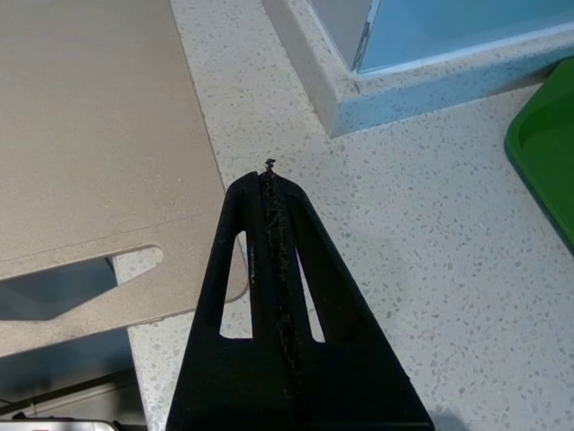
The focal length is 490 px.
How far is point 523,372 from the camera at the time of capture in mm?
316

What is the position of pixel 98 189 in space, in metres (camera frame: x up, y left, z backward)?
(0.018, 0.134, -0.336)

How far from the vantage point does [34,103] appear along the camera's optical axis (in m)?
0.367

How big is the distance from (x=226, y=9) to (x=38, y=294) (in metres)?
0.289

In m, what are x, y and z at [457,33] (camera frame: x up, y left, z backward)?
(0.122, -0.112, -0.346)

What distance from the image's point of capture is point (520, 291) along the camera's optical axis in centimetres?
34.1

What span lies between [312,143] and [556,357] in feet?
0.676

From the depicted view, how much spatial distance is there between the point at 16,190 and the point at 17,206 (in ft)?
0.045

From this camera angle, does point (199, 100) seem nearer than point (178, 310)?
No

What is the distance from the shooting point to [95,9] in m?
0.419

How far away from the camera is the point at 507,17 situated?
0.351 meters

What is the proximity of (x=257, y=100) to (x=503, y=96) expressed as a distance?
0.194m

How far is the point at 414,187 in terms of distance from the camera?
0.368 meters

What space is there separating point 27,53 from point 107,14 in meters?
0.078

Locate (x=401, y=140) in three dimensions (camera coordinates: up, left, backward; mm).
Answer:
(56, -84, -385)

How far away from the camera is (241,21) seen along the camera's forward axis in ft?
1.404

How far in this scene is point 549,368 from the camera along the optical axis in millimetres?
320

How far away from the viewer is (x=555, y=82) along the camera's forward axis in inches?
15.41

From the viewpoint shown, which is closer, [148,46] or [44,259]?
[44,259]

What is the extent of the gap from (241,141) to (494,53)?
19.0cm
